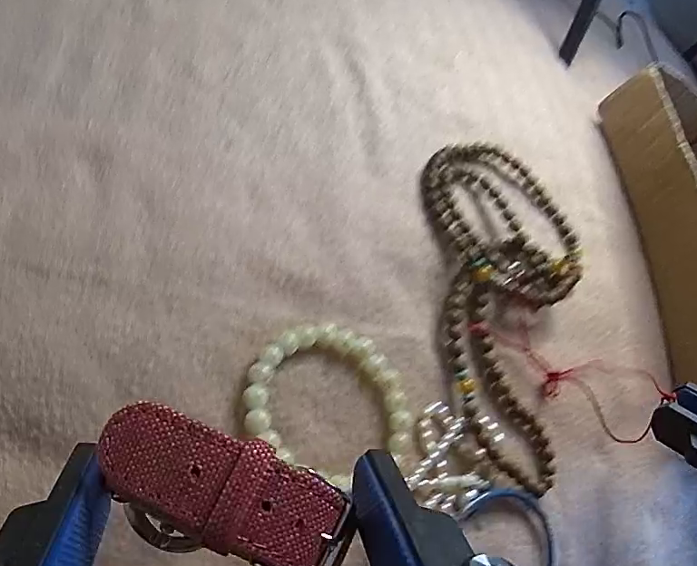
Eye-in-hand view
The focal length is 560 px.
Input: Identify whichever of point (89, 472) and point (409, 187) lies farther from the camera.
Output: point (409, 187)
Input: How far off is point (523, 455) from whoever took this picture?
Output: 22.0cm
Input: Which one is farther, camera-wise: point (229, 321) or point (492, 256)?
Output: point (492, 256)
Input: how far between point (530, 367) and point (523, 455)
Output: 4.0cm
Input: Estimate the distance from the camera to point (590, 333).
Output: 27.0cm
Input: What distance separates point (89, 472) from point (492, 256)?
Output: 19.1cm
